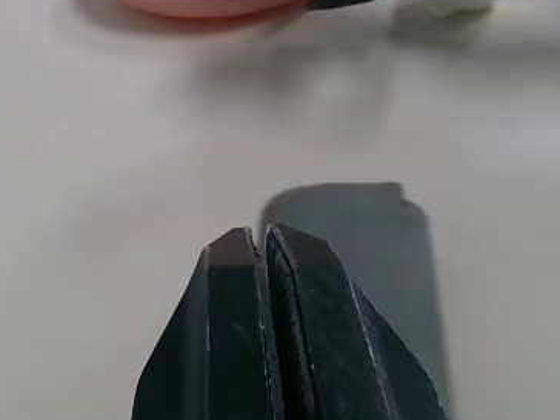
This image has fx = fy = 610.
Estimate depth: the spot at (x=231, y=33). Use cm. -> 37.8 cm
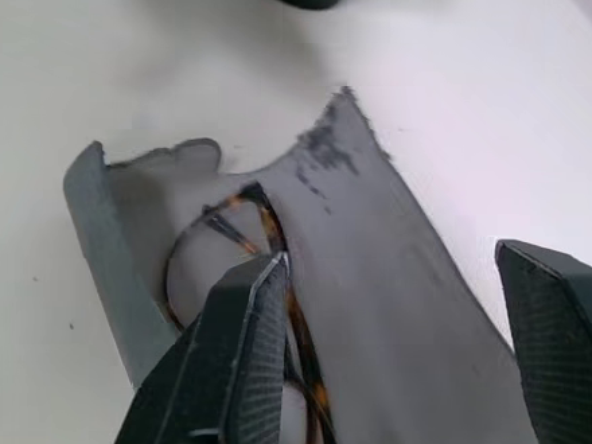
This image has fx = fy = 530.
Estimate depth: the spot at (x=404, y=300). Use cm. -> 21.0 cm
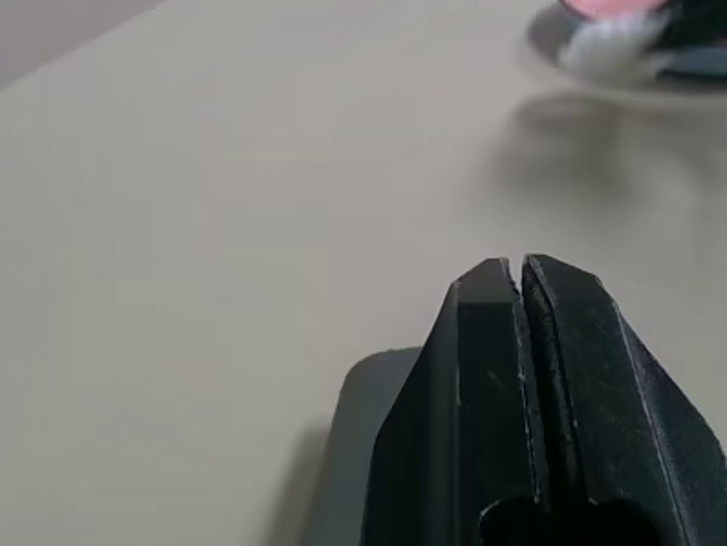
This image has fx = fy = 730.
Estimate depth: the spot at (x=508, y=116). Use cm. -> 38.5 cm
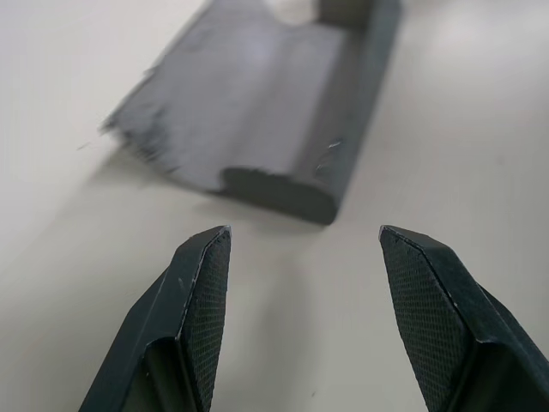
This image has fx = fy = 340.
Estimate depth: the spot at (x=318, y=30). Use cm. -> 23.4 cm
